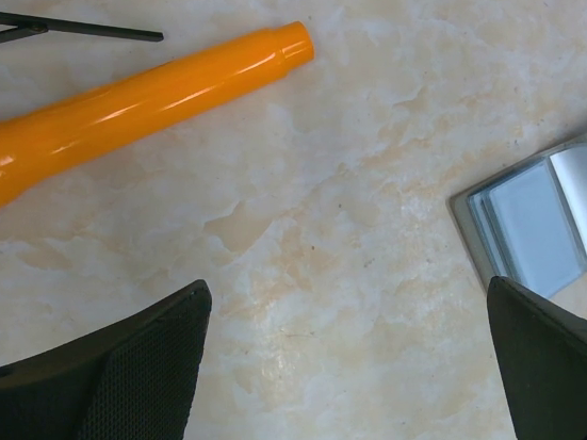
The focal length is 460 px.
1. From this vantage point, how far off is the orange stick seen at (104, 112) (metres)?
0.260
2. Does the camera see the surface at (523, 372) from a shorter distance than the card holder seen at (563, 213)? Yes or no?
yes
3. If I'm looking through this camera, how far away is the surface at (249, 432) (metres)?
0.313
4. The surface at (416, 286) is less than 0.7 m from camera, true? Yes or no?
yes
